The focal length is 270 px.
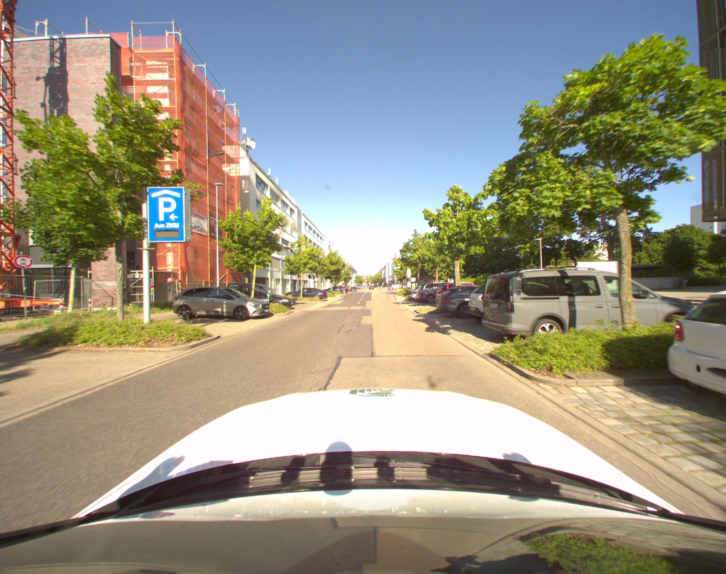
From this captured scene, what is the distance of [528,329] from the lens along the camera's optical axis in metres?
6.40

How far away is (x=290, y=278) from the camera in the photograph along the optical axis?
174 feet

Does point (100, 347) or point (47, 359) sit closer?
point (47, 359)

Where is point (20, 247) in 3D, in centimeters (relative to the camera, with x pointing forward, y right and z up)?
(1681, -2154, 229)

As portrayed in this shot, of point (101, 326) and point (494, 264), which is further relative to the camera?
point (494, 264)

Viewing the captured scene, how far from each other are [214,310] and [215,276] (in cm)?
1471

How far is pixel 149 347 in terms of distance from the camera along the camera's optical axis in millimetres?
6692

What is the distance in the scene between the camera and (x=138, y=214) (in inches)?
316

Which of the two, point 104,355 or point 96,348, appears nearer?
point 104,355

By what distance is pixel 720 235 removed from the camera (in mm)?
30482

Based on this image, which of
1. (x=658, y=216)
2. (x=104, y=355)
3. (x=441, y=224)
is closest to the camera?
(x=658, y=216)

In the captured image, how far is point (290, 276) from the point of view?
5311 cm

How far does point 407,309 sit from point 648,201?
12890mm

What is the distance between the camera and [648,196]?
5756 mm

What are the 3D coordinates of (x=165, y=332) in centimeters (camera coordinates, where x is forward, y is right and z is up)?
(741, -552, -128)

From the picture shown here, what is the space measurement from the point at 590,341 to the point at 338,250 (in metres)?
48.3

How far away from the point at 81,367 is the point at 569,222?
11.6 m

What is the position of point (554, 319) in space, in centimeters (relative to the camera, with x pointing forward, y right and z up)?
(659, 452, -83)

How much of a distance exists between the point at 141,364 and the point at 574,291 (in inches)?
378

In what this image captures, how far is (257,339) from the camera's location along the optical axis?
7.90m

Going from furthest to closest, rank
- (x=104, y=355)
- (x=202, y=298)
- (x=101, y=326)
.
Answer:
1. (x=202, y=298)
2. (x=101, y=326)
3. (x=104, y=355)

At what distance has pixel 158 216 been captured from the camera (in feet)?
24.8

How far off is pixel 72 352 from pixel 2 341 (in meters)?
3.28
